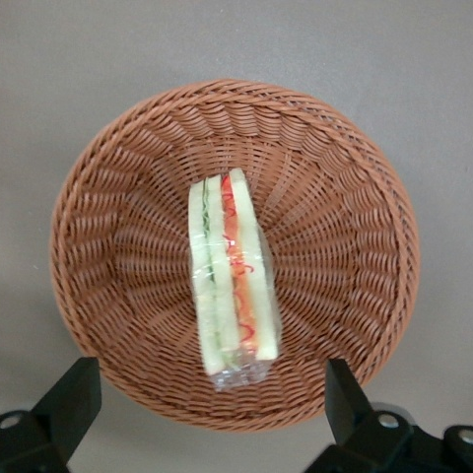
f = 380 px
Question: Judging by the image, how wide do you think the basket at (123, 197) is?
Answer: Approx. 0.288 meters.

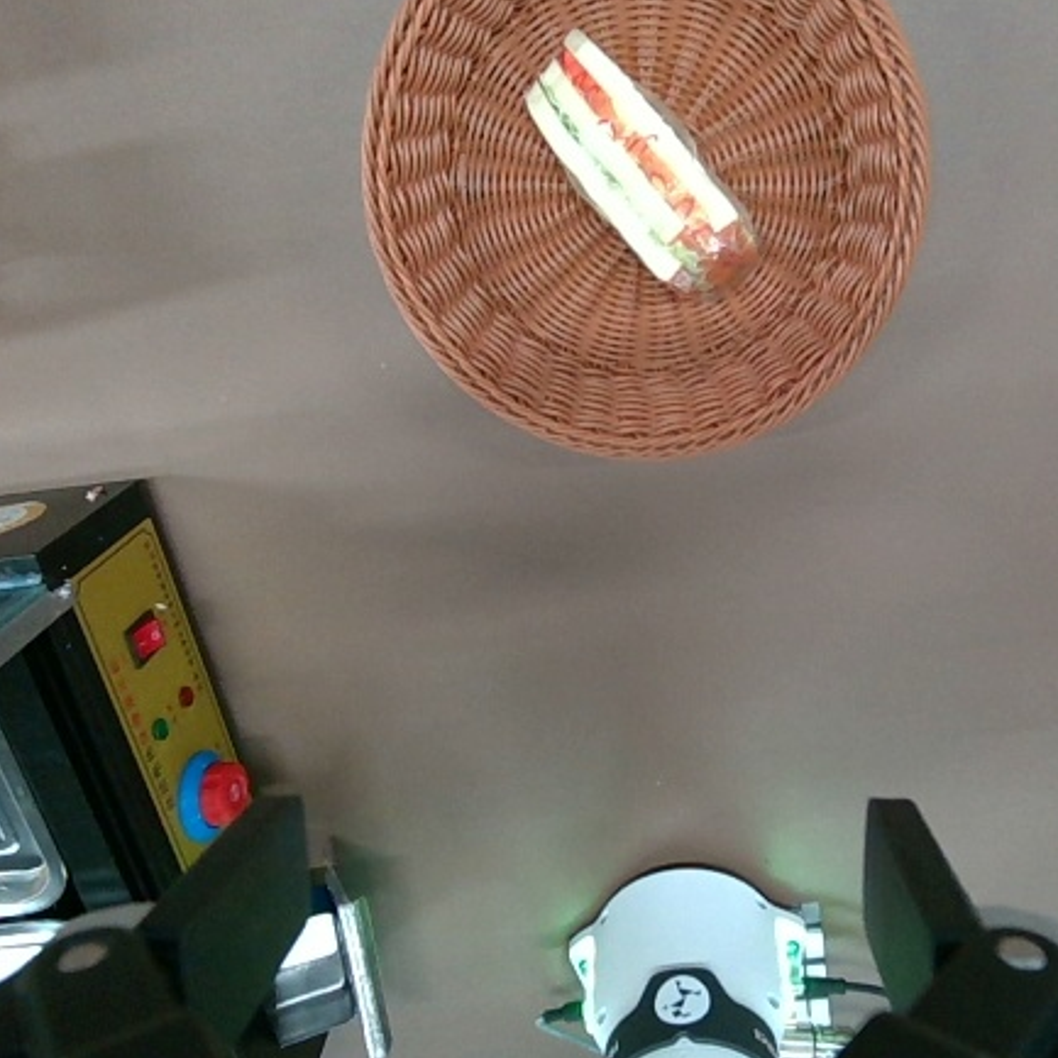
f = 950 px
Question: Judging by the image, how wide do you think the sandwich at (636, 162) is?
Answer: Approx. 0.052 meters.

